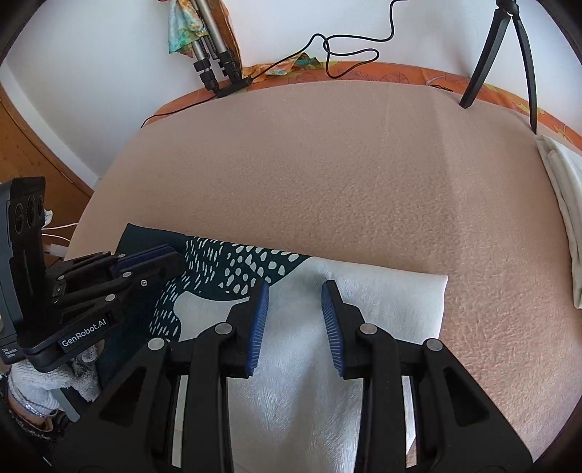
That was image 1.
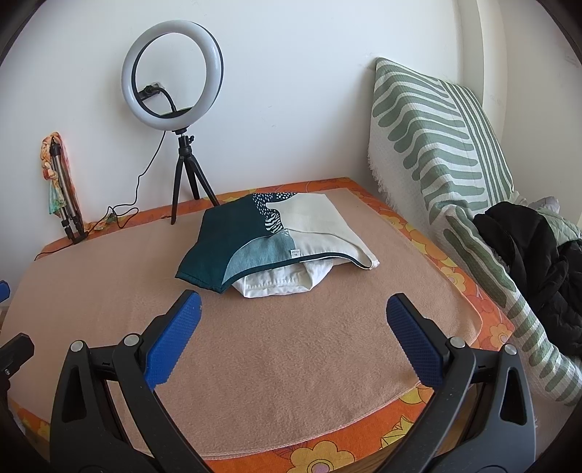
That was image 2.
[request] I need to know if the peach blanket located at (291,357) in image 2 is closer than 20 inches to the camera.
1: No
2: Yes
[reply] 2
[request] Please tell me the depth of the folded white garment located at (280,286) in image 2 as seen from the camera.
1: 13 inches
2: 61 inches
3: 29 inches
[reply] 1
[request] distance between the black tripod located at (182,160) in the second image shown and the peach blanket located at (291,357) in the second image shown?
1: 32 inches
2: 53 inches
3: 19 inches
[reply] 3
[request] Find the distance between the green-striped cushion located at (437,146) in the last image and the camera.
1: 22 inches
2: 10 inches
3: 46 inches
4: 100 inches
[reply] 1
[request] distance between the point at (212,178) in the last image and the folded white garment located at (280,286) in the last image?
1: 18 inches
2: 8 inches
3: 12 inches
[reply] 1
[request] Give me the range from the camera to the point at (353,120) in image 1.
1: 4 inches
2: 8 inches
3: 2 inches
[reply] 2
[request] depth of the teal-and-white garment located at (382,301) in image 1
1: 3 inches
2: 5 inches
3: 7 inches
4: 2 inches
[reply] 2
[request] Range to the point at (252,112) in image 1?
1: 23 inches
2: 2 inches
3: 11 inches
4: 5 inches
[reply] 3
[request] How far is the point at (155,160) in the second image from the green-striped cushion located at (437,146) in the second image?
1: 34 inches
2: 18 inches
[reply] 1
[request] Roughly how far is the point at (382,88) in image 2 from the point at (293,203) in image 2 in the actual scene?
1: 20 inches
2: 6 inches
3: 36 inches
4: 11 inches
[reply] 1
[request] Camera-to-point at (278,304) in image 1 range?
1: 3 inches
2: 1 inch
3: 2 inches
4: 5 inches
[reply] 4
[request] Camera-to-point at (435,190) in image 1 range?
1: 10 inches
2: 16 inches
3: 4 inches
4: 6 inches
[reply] 4
